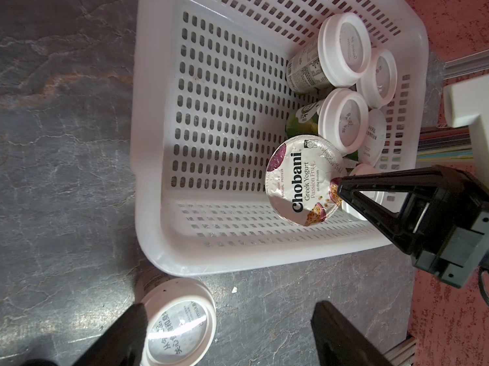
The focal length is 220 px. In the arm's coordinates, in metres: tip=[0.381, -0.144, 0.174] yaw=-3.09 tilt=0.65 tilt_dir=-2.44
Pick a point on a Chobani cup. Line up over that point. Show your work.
Chobani cup: pixel (305, 172)
Spot straight below the gripper: (186, 265)
Error right in the image ~ 0.147 m
Error up in the image ~ 0.053 m
Image right, in the arm's axes = (cos(yaw), sin(yaw)) = (cos(-3.09), sin(-3.09)) = (-0.999, -0.052)
Image up, in the arm's axes = (-sin(yaw), cos(yaw)) = (0.052, -0.999)
Move = error right * image right + error up * image up = 0.147 * (-0.999, -0.052) + 0.053 * (0.052, -0.999) = (-0.144, -0.061) m
New position = tip + move = (0.381, -0.144) + (-0.144, -0.061) = (0.237, -0.205) m
Distance to move = sqrt((-0.144)**2 + (-0.061)**2) = 0.156 m
Already lined up (within 0.02 m)? 0.156 >= 0.02, so no
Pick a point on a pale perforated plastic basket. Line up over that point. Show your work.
Pale perforated plastic basket: pixel (213, 101)
Spot straight below the gripper: (186, 265)
Error right in the image ~ 0.071 m
Error up in the image ~ 0.129 m
Image right, in the arm's axes = (cos(yaw), sin(yaw)) = (cos(-3.09), sin(-3.09)) = (-0.999, -0.052)
Image up, in the arm's axes = (-sin(yaw), cos(yaw)) = (0.052, -0.999)
Move = error right * image right + error up * image up = 0.071 * (-0.999, -0.052) + 0.129 * (0.052, -0.999) = (-0.064, -0.133) m
New position = tip + move = (0.381, -0.144) + (-0.064, -0.133) = (0.317, -0.277) m
Distance to move = sqrt((-0.064)**2 + (-0.133)**2) = 0.148 m
Already lined up (within 0.02 m)? 0.148 >= 0.02, so no
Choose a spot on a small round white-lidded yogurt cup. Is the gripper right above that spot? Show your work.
Small round white-lidded yogurt cup: pixel (179, 303)
Spot straight below the gripper: (186, 265)
Error right in the image ~ 0.004 m
Error up in the image ~ -0.039 m
Image right, in the arm's axes = (cos(yaw), sin(yaw)) = (cos(-3.09), sin(-3.09)) = (-0.999, -0.052)
Image up, in the arm's axes = (-sin(yaw), cos(yaw)) = (0.052, -0.999)
Move = error right * image right + error up * image up = 0.004 * (-0.999, -0.052) + (-0.039) * (0.052, -0.999) = (-0.006, 0.039) m
New position = tip + move = (0.381, -0.144) + (-0.006, 0.039) = (0.375, -0.105) m
Distance to move = sqrt((-0.006)**2 + 0.039**2) = 0.039 m
Lined up (within 0.02 m)? 0.039 >= 0.02, so no
